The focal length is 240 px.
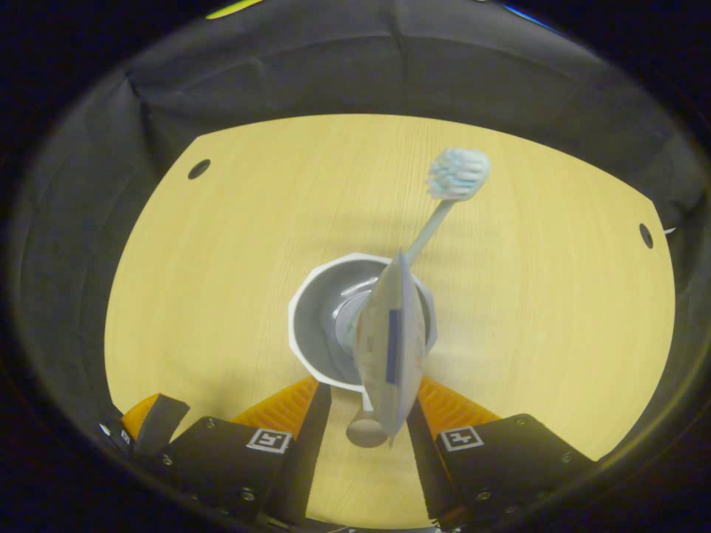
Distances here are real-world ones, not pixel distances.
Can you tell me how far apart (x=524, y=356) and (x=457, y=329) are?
97 millimetres

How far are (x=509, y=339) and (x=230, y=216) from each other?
0.409 metres

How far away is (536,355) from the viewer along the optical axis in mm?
197

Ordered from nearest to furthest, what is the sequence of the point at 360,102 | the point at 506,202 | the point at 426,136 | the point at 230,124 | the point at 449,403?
the point at 449,403 < the point at 506,202 < the point at 426,136 < the point at 360,102 < the point at 230,124

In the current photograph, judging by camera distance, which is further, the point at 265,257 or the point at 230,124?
the point at 230,124

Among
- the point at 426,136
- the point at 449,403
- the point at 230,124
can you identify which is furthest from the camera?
the point at 230,124

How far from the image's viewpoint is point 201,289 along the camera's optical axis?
0.281m

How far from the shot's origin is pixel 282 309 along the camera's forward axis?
257 millimetres

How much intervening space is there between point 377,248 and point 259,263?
5.72 inches

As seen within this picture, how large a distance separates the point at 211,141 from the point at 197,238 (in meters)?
0.318

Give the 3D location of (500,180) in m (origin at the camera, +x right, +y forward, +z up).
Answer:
(0.205, 0.273, 0.143)

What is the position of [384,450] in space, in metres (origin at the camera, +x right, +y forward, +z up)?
(0.029, 0.192, -0.240)

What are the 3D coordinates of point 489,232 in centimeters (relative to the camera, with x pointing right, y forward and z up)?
(16.1, 25.2, 4.9)

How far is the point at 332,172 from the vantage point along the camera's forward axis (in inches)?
12.10

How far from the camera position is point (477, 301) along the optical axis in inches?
9.05

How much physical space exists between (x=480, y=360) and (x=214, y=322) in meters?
0.325

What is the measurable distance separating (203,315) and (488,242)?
381 millimetres

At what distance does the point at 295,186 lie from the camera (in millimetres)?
308

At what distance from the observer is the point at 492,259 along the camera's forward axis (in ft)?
0.792

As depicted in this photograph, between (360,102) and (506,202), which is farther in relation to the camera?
(360,102)

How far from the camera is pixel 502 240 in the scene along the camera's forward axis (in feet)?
0.809

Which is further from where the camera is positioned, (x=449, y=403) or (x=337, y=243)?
(x=337, y=243)

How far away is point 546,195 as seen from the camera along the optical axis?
0.839 ft
